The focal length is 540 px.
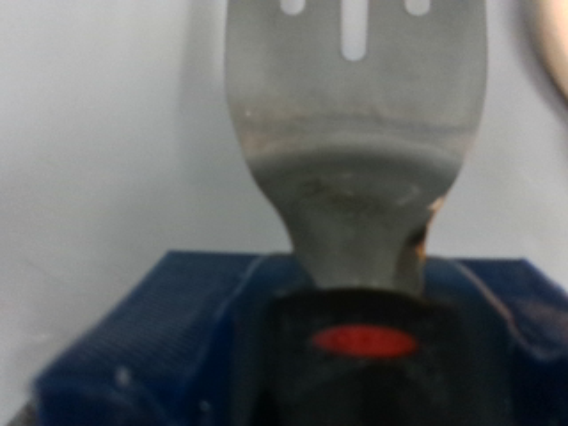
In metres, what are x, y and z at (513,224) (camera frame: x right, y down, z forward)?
(0.057, 0.003, 0.140)

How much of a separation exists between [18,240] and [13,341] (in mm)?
24

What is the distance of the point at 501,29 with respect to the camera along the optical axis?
0.152 metres

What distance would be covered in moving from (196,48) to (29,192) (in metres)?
0.056

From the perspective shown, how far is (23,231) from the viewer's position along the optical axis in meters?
0.134

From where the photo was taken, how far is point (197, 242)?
0.134 metres

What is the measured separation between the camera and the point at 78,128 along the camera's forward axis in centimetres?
14.0

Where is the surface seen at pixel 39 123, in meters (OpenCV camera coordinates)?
(-0.065, -0.023, 0.140)

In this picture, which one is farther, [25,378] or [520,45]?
[520,45]

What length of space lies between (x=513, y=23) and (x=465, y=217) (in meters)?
0.058

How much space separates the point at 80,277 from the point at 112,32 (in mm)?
66

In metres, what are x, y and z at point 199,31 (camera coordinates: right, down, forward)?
(-0.025, -0.049, 0.147)

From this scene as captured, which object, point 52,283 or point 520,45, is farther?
point 520,45

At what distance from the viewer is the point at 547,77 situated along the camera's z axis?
14.9 cm

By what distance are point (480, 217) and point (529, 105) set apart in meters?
0.035

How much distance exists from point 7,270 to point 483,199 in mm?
120

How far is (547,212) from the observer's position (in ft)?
0.464

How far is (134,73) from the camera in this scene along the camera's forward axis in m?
0.144

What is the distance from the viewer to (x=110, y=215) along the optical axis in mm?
135

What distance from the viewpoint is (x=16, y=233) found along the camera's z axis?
134mm
